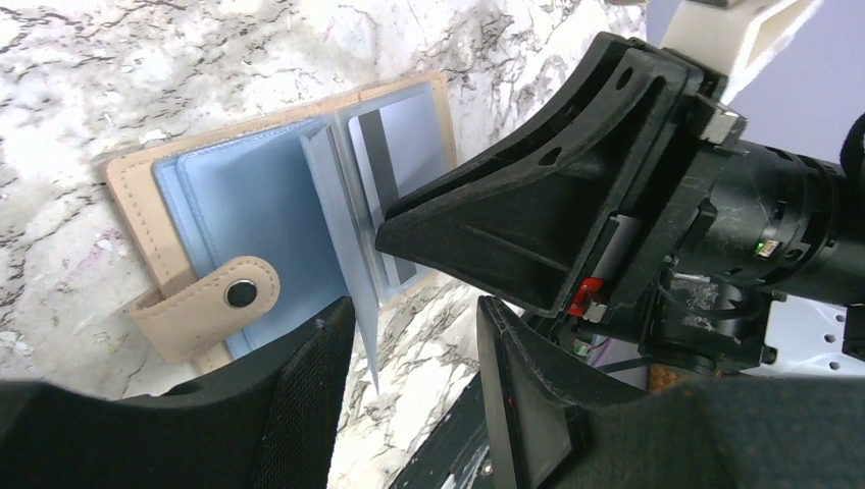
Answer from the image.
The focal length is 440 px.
Moving right, would the raised pocket page at (337, 245) be retreating from the gripper?
1: No 2: Yes

1: No

Which is it in the photo: is the raised pocket page at (337, 245) to the left or to the right of the card holder at (194, 194)?
1: left 2: right

2: right

